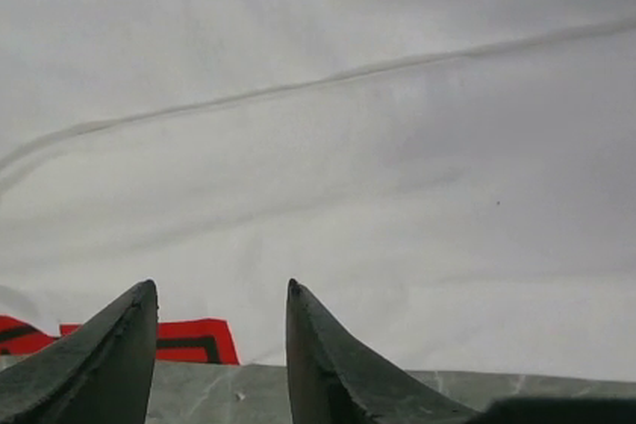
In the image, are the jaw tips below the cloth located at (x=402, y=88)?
Yes.
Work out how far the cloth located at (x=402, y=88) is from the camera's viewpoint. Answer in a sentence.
The distance from the camera to the cloth located at (x=402, y=88) comes out to 9.0 inches.
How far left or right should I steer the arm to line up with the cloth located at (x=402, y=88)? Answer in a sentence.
In the left-right direction, the cloth located at (x=402, y=88) is displaced from the claw by 2.6 inches right.
